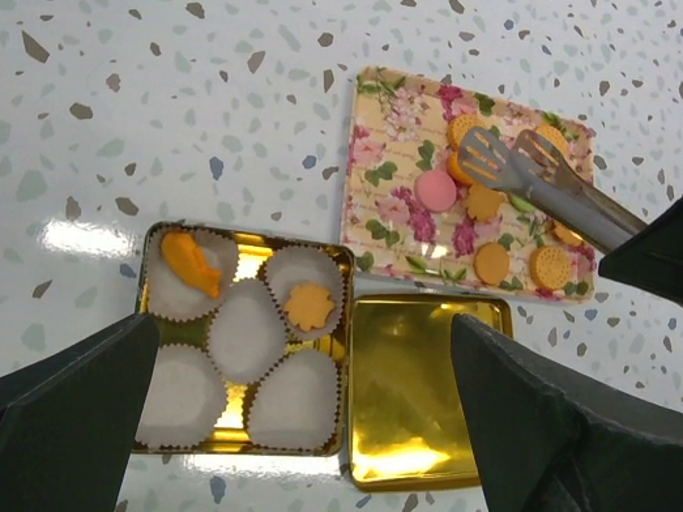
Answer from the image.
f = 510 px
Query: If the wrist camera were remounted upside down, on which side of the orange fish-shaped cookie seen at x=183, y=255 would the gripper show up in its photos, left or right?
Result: left
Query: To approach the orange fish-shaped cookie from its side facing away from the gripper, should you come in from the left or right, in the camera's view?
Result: left
